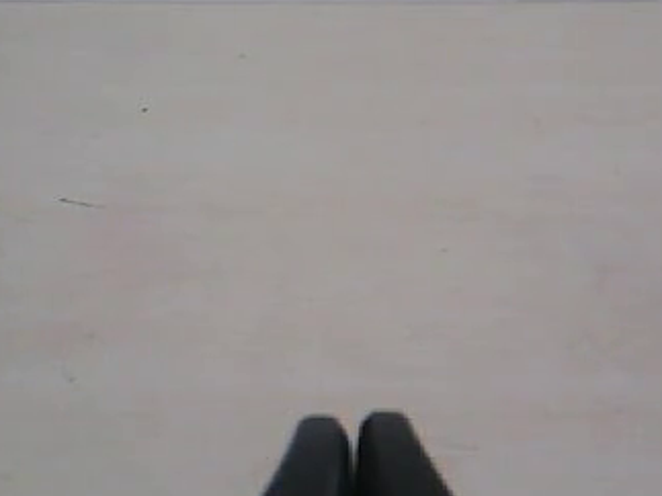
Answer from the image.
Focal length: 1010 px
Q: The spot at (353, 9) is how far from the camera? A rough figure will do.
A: 0.67 m
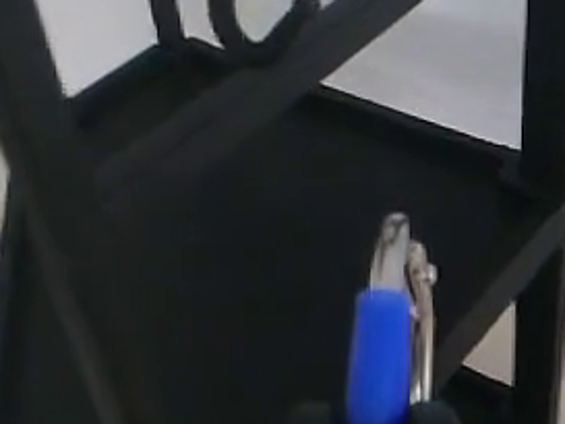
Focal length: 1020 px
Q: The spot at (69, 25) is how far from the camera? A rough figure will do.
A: 0.79 m
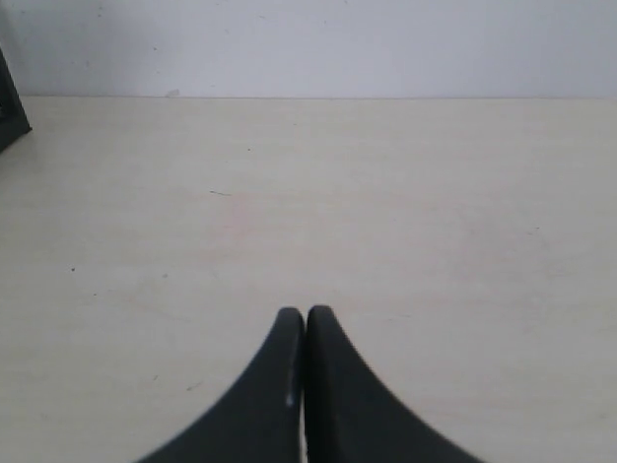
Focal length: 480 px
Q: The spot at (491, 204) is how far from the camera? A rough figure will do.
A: 0.46 m
